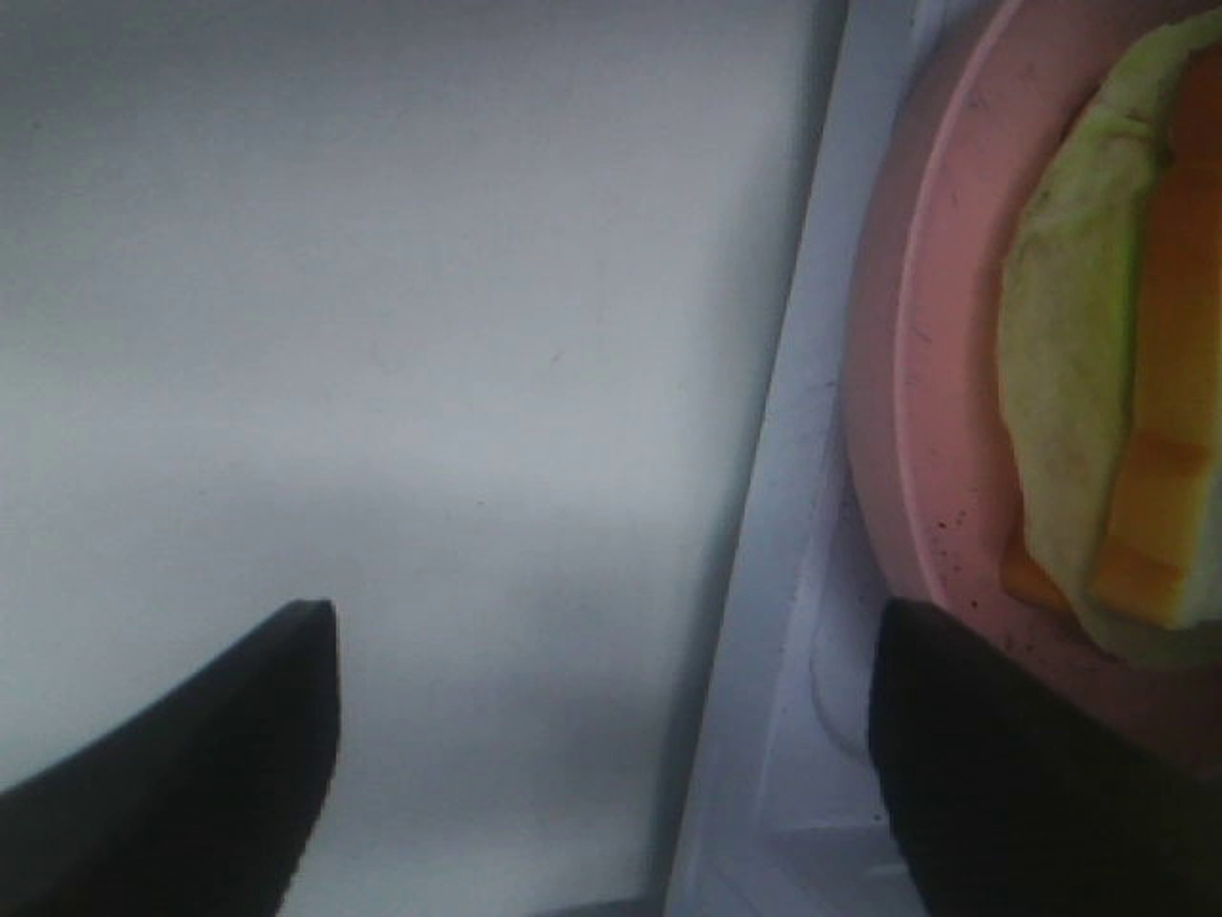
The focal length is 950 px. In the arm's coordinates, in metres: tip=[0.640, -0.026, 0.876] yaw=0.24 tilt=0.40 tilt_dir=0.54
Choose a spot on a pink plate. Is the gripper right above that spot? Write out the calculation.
Pink plate: at (995, 104)
Where the gripper would land: (404, 427)
Offset right in the picture ~ 0.137 m
Offset up in the picture ~ 0.078 m
Picture right, in the arm's axes = (cos(yaw), sin(yaw)) = (cos(0.24), sin(0.24)) = (0.971, 0.238)
Picture up, in the arm's axes = (-sin(yaw), cos(yaw)) = (-0.238, 0.971)
Move = offset right * picture right + offset up * picture up = 0.137 * (0.971, 0.238) + 0.078 * (-0.238, 0.971) = (0.114, 0.108) m
Goal = tip + move = (0.640, -0.026) + (0.114, 0.108) = (0.754, 0.082) m
Length of the move = sqrt(0.114**2 + 0.108**2) = 0.157 m
Lined up (within 0.02 m)? 0.157 >= 0.02, so no
